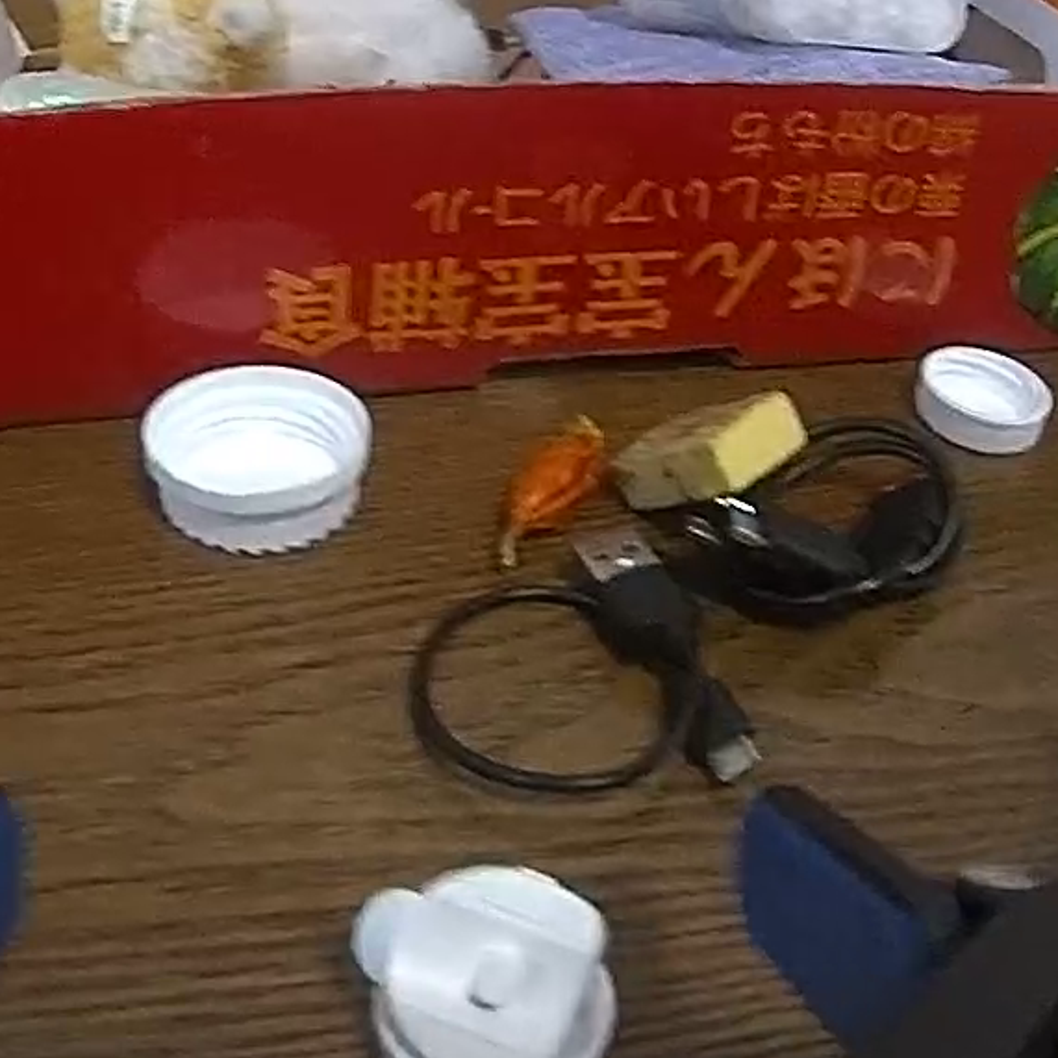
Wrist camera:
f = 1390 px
If the two vertical halves of the frame changed places, would the large white lid at (256, 454) be found to the right of the centre line?
A. yes B. no
A

Which side border of the image, right or left, has less space between it and the large white lid at (256, 454)?
A. left B. right
A

Which way should the wrist shift in the image, right or left, to go from hovering above the plush toy at (265, 10) to hovering above the small white lid at (982, 399)?
A. left B. right
B

With pixel x increasing to the right, is the yellow block at (710, 445)'s x-coordinate minus the image centre's x positive or negative?
A. negative B. positive
B

Suppose the photo is turned upside down. Does the white flip-top cap at (488, 992) end up nearer the bottom than the small white lid at (982, 399)?
A. no B. yes
A

To get the white flip-top cap at (488, 992) sharp after focusing on the yellow block at (710, 445), would the focus have to move closer in?
A. yes B. no
A

